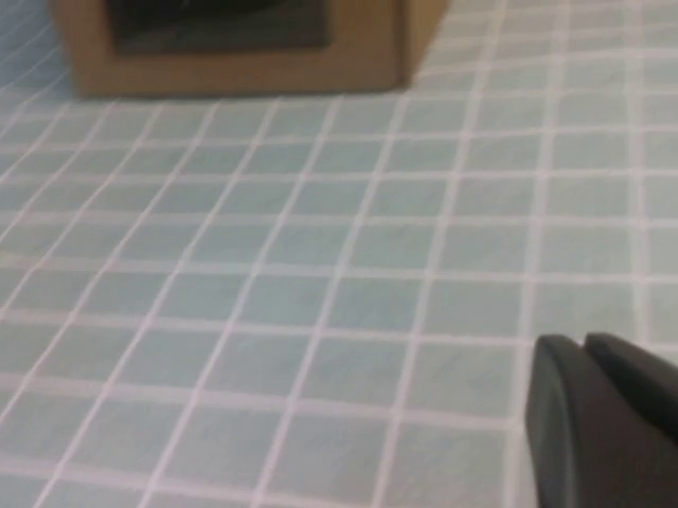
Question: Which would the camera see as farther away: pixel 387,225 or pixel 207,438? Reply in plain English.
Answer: From the camera's viewpoint, the farther of pixel 387,225 and pixel 207,438 is pixel 387,225.

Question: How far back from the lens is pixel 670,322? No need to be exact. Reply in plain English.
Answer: Along the camera's viewing axis, pixel 670,322 is 28 centimeters out.

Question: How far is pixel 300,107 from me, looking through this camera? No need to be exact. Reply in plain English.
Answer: Pixel 300,107 is at a depth of 48 centimeters.

